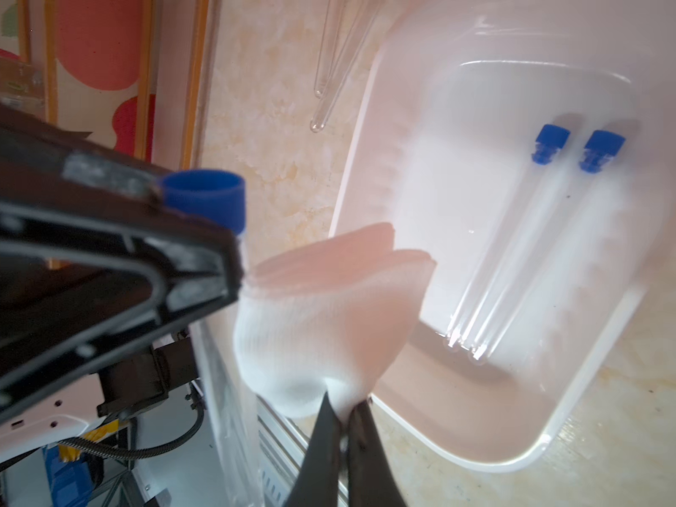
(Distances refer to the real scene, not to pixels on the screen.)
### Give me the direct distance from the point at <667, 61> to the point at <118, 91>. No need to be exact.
68 cm

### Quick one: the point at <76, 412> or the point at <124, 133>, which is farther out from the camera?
The point at <124, 133>

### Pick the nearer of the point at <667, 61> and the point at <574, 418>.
The point at <667, 61>

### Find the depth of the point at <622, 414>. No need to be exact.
18 cm

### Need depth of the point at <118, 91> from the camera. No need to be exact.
49 cm

